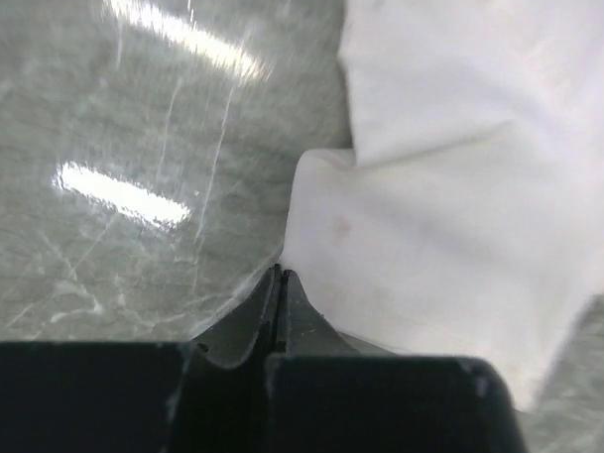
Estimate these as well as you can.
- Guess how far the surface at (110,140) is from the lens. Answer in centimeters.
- 16.5 centimeters
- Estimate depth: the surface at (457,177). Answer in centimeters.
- 18.9 centimeters
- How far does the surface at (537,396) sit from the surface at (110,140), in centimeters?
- 27.8 centimeters
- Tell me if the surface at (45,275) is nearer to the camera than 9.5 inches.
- yes
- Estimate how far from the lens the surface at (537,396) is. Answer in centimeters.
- 23.7 centimeters
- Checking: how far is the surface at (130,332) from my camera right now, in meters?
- 0.188 meters
